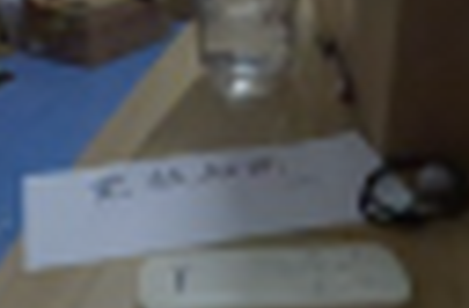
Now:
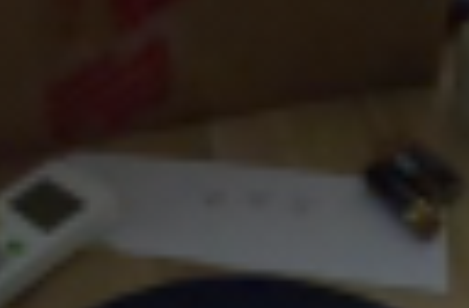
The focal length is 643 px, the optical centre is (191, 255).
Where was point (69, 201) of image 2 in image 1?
out of view
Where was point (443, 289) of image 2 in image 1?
out of view
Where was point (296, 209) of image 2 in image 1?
out of view
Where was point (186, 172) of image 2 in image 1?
out of view
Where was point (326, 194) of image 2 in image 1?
out of view
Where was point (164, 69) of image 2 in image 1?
out of view
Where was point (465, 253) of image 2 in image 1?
out of view
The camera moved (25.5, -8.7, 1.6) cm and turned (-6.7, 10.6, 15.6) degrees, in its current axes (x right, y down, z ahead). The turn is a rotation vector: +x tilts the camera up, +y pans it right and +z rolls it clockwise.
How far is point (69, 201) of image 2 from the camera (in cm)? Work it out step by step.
In image 1: out of view, so can't triangulate
Depth by eye: about 32.1 cm
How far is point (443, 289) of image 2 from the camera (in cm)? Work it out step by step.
In image 1: out of view, so can't triangulate
Depth by eye: about 28.1 cm
